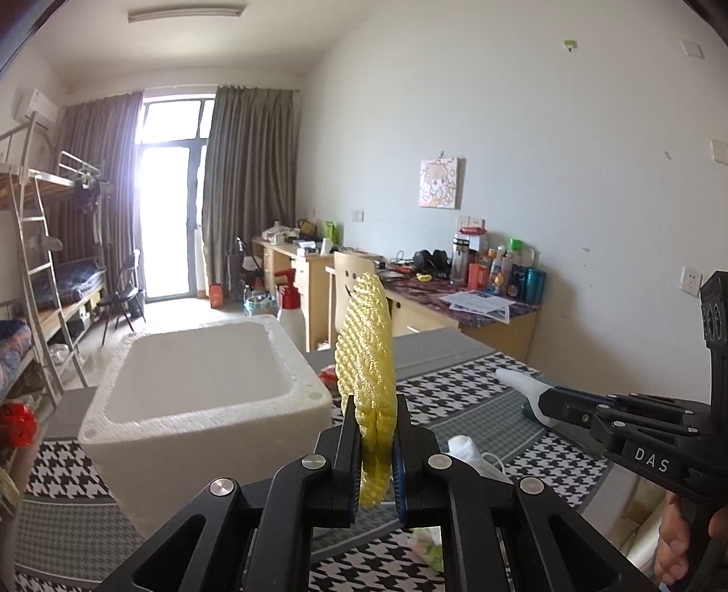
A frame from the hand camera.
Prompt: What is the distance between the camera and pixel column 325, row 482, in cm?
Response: 6.6

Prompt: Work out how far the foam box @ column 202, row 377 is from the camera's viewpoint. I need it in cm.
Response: 27.0

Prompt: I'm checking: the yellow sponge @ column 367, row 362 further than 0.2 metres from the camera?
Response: nope

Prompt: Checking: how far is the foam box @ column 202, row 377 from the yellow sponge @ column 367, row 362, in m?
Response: 0.243

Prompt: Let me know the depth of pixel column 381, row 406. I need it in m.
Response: 0.090

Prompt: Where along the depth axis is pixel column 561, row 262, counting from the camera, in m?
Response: 1.059

